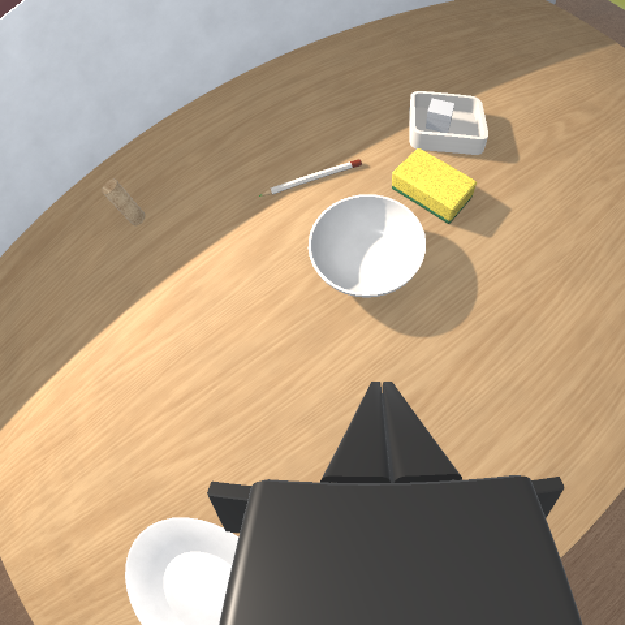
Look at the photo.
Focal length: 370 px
what move, relative to the hand itself, reaches the cube @ (x=439, y=115)
right 10.0 cm, then up 14.7 cm, then forward 40.5 cm
Exercise: find the lateral displacement from the fingertips to the pencil.
left 7.4 cm
Can you confirm the jaws are lined up with the bowl @ (x=366, y=245) to within 3 cm? Yes or no?
yes
Nearest to the fingers out of the point at (x=554, y=195) and the sponge @ (x=432, y=185)?
the sponge @ (x=432, y=185)
Please identify which of the cylinder and the plate @ (x=180, y=572) is closest to the gripper fingertips.
the plate
What distance is the pencil from the camera at?
~46.5 cm
Operator check: the point at (x=462, y=460) left or right of TCP?
right
